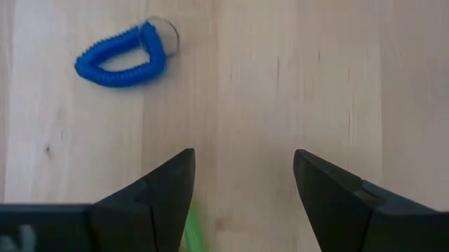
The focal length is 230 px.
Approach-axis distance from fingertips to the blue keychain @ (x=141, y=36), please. approximately 5.1 centimetres
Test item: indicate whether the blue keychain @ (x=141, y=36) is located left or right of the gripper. left
